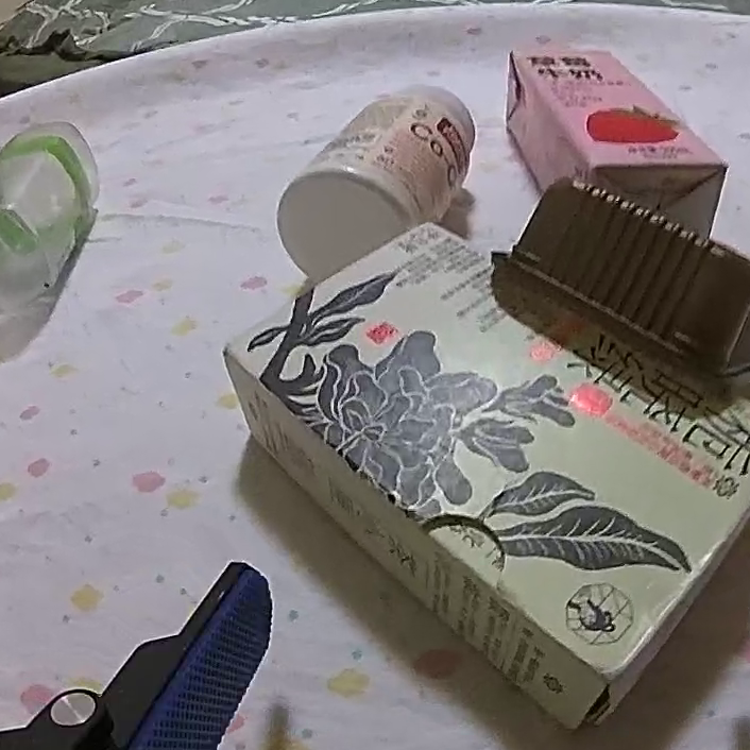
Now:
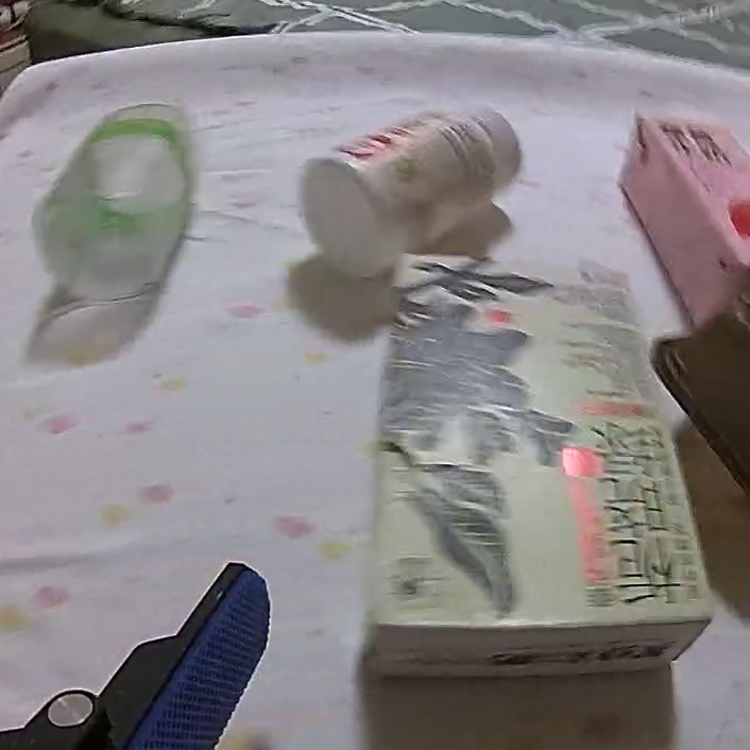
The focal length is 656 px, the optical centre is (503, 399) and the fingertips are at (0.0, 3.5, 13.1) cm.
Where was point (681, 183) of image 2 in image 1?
[543, 104]
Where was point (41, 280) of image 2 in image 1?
out of view
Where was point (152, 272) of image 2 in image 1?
[49, 275]
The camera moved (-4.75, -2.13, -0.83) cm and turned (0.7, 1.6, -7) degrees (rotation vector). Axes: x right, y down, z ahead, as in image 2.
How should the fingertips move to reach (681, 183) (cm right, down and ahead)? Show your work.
Same point in image 1: (543, 104)
Lens distortion: large, but it has little effect on this depth
Without the rotation = (543, 104) rotated by (-0.7, -1.6, 7) degrees = (559, 120)
Shift in x = 559 - 681 = -122 px
Pixels from centre = 559 - 503 = 56 px
Depth = (focal length × move right - pixels from centre × move ahead) / shift = (656 × (-4.75) - 56 × (-0.83)) / (-122) = (-3116 - (-46.48)) / (-122) = -3069.52 / (-122) = 25.2 cm
Right of the camera ≈ 7.3 cm
Down from the camera ≈ -8.9 cm
From the fingertips = (right, down, depth) - fingertips = (7.3, -8.9, 25.2) - (0.0, 3.5, 13.1) = (7.3, -12.4, 12.1) cm
Would closing now pinch that exact spot? no
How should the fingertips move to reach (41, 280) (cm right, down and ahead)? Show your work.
Same point in image 1: out of view, so can't triangulate
Estimated depth ≈ 21.6 cm
Right of the camera ≈ -18.9 cm
Down from the camera ≈ -4.9 cm
From the fingertips = (right, down, depth) - fingertips = (-18.9, -4.9, 21.6) - (0.0, 3.5, 13.1) = (-18.9, -8.4, 8.5) cm
Would closing now pinch that exact spot? no
